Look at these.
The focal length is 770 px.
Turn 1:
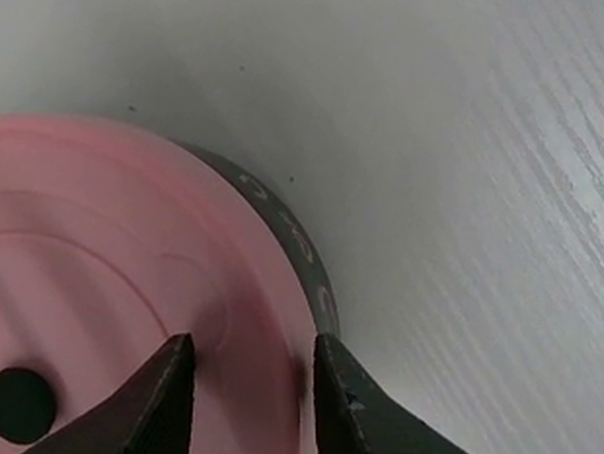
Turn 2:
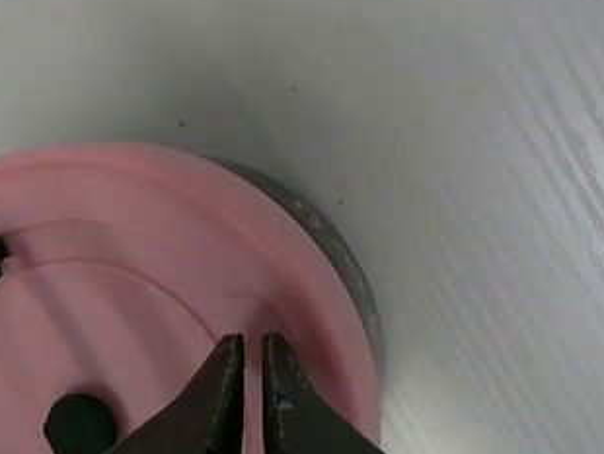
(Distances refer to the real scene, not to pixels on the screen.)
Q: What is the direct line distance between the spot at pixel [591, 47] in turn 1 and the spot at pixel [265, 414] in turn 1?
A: Estimated: 127mm.
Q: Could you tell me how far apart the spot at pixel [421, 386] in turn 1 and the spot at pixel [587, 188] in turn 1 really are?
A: It comes to 70mm.
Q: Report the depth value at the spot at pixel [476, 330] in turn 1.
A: 211mm.
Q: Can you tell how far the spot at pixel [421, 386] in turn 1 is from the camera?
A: It's roughly 215mm from the lens.
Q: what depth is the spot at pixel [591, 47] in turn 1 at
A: Depth: 200mm.
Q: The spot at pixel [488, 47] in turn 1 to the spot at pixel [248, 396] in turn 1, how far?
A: Straight line: 115mm.
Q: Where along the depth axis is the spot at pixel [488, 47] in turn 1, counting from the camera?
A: Roughly 205mm.
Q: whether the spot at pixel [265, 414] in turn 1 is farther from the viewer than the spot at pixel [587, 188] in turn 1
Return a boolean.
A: False
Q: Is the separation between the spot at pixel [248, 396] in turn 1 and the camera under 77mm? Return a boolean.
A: False
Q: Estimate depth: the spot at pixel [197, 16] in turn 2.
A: It's 224mm away.
